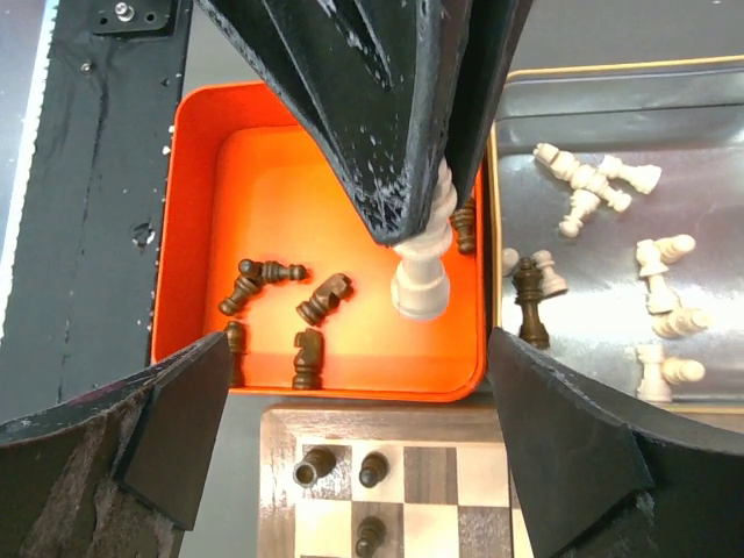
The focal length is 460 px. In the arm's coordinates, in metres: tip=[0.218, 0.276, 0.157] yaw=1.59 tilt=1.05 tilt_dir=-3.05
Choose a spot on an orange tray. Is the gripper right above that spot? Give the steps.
Orange tray: at (254, 191)
Where the gripper would land: (390, 354)
Offset right in the image ≈ -0.098 m
Offset up in the image ≈ 0.114 m
Image right, in the arm's axes = (cos(yaw), sin(yaw)) = (cos(1.59), sin(1.59)) = (-0.019, 1.000)
Image up, in the arm's axes = (-sin(yaw), cos(yaw)) = (-1.000, -0.019)
Move = offset right × image right + offset up × image up = -0.098 × (-0.019, 1.000) + 0.114 × (-1.000, -0.019) = (-0.112, -0.100) m
New position = tip + move = (0.218, 0.276) + (-0.112, -0.100) = (0.106, 0.176) m
Length of the move = √((-0.112)² + (-0.100)²) = 0.150 m
Lined up (within 0.02 m)? 0.150 ≥ 0.02, so no
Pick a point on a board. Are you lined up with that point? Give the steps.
Board: at (445, 499)
Where the gripper would land: (390, 354)
Offset right in the image ≈ 0.031 m
Offset up in the image ≈ -0.080 m
Image right, in the arm's axes = (cos(yaw), sin(yaw)) = (cos(1.59), sin(1.59)) = (-0.019, 1.000)
Image up, in the arm's axes = (-sin(yaw), cos(yaw)) = (-1.000, -0.019)
Move = offset right × image right + offset up × image up = 0.031 × (-0.019, 1.000) + (-0.080) × (-1.000, -0.019) = (0.079, 0.033) m
New position = tip + move = (0.218, 0.276) + (0.079, 0.033) = (0.297, 0.309) m
Length of the move = √(0.079² + 0.033²) = 0.086 m
Lined up (within 0.02 m)? 0.086 ≥ 0.02, so no
